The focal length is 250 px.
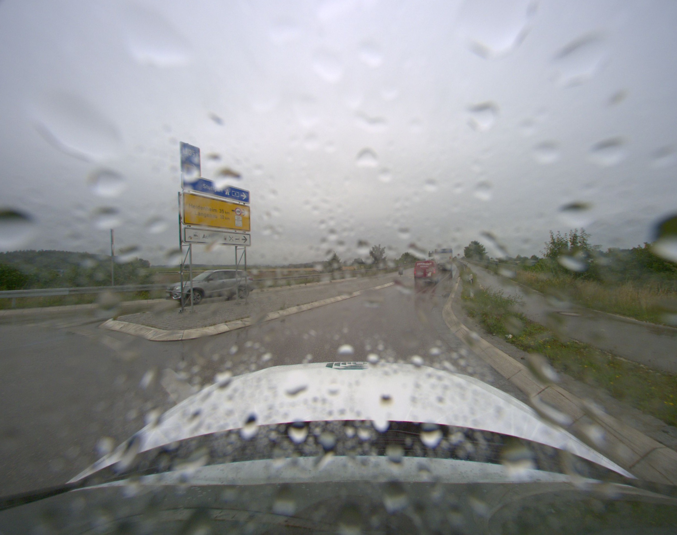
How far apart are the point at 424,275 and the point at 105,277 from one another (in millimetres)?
22749

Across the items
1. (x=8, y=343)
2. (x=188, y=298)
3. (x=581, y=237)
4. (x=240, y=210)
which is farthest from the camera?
(x=581, y=237)

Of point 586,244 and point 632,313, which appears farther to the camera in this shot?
point 586,244

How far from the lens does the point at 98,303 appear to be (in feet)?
40.5

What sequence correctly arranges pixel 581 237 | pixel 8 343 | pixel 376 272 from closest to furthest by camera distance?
pixel 8 343 < pixel 581 237 < pixel 376 272

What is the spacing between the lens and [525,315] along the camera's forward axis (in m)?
6.67

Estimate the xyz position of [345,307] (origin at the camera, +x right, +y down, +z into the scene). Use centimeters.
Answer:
(9, 163, 1002)

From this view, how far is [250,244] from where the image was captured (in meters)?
9.76

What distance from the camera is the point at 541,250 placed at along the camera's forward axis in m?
18.7

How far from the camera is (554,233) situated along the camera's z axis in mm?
18427

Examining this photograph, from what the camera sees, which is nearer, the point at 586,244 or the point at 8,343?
the point at 8,343

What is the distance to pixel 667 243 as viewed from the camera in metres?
13.3

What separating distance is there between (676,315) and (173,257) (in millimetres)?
12778

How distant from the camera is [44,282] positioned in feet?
51.7

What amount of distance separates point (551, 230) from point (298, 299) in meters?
19.2

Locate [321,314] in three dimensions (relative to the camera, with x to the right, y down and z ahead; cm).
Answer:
(-71, 160, 841)

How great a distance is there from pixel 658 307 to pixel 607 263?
1229 centimetres

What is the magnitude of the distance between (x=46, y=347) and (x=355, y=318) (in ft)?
23.3

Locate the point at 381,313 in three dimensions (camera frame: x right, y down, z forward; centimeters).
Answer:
(129, 159, 861)

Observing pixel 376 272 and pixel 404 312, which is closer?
pixel 404 312

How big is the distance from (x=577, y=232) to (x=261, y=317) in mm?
21511

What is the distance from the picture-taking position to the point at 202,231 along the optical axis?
8.21 meters

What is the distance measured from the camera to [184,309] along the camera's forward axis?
8203 millimetres
